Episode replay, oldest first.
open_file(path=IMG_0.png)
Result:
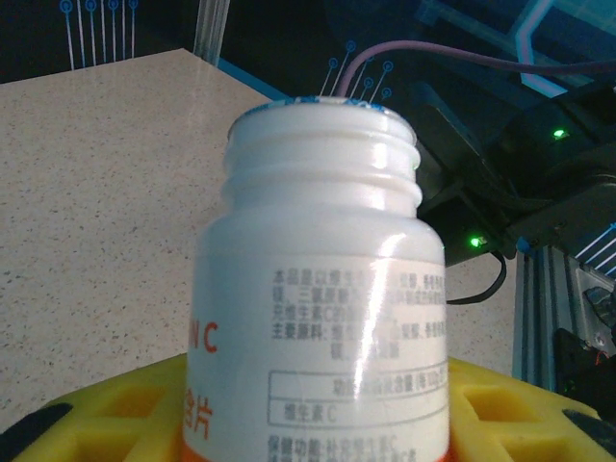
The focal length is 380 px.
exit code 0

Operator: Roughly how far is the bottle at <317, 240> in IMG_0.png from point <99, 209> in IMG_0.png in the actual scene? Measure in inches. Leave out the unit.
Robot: 15.5
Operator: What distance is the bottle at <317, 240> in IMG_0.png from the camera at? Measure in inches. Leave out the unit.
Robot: 2.0
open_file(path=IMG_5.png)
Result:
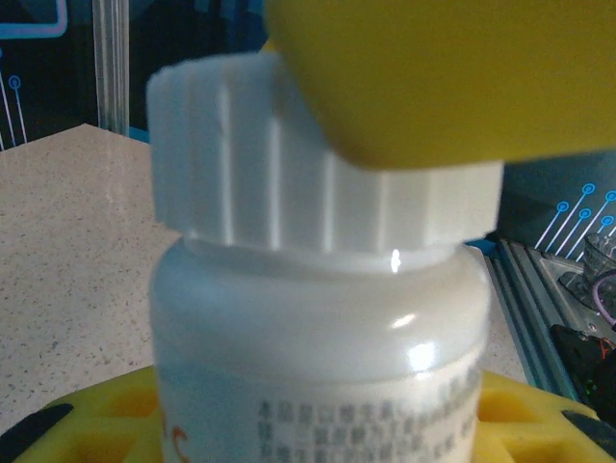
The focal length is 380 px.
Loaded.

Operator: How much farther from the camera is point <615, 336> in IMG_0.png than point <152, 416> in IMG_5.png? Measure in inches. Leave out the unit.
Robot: 17.7
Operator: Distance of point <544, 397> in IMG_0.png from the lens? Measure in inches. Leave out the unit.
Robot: 2.5
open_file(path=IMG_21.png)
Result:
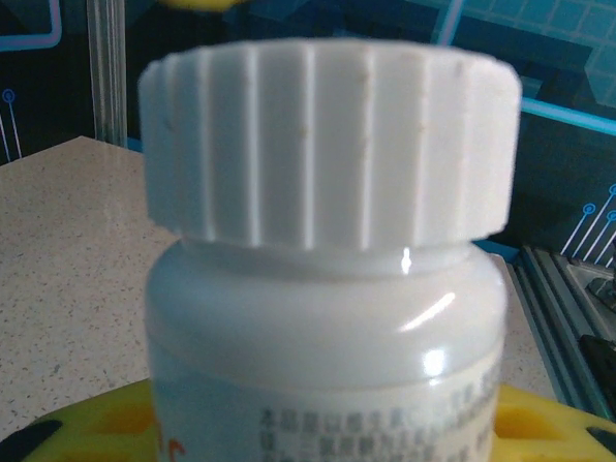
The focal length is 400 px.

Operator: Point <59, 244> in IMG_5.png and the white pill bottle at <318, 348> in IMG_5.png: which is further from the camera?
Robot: point <59, 244> in IMG_5.png
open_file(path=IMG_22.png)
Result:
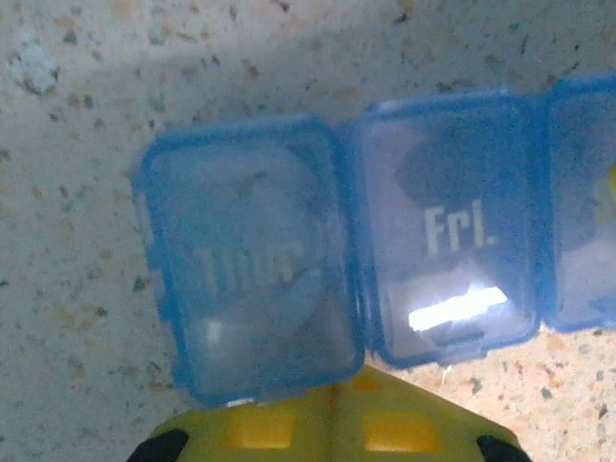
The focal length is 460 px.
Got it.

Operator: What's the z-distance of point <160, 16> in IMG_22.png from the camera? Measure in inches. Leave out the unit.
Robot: 3.1
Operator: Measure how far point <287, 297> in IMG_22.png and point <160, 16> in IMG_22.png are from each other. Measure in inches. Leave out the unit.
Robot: 2.1
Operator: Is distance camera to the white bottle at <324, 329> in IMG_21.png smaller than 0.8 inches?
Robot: No.
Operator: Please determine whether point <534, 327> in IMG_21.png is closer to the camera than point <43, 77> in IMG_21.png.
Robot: Yes.
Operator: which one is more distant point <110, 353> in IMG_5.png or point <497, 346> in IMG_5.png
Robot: point <497, 346> in IMG_5.png
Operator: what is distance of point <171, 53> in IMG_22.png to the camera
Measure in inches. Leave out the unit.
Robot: 3.1
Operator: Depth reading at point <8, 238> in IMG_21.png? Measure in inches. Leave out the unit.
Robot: 16.4
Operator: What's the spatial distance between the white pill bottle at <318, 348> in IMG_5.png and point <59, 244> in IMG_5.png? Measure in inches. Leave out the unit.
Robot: 16.9
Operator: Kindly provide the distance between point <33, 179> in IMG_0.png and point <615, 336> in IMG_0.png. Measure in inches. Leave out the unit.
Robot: 29.4
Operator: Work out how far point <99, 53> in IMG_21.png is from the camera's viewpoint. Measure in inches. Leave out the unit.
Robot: 24.8
